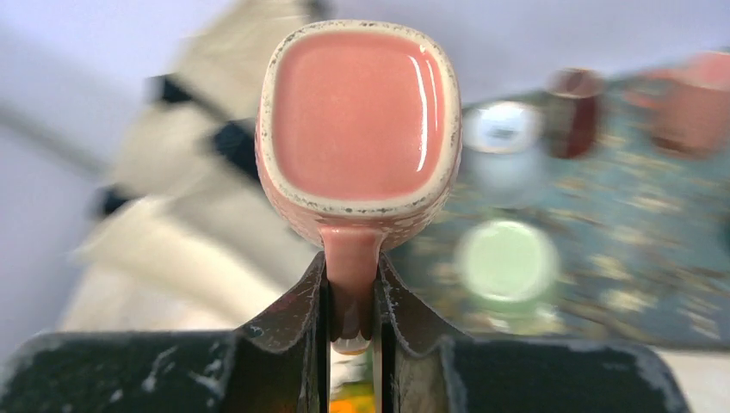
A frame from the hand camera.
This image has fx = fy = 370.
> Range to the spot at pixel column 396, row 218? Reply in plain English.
The depth of the spot at pixel column 396, row 218 is 9.0 centimeters.
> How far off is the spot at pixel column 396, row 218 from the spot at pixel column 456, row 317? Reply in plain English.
In the real scene, the spot at pixel column 456, row 317 and the spot at pixel column 396, row 218 are separated by 33.9 centimeters, point to point.
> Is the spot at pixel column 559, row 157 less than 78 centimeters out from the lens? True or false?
true
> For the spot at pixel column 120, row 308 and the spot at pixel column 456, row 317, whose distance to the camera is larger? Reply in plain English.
Of the pair the spot at pixel column 120, row 308 and the spot at pixel column 456, row 317, the one farther out is the spot at pixel column 120, row 308.
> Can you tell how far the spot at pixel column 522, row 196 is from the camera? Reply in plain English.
The distance from the camera to the spot at pixel column 522, row 196 is 42.6 centimeters.
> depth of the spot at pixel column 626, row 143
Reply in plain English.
The distance from the camera to the spot at pixel column 626, row 143 is 40.5 centimeters.
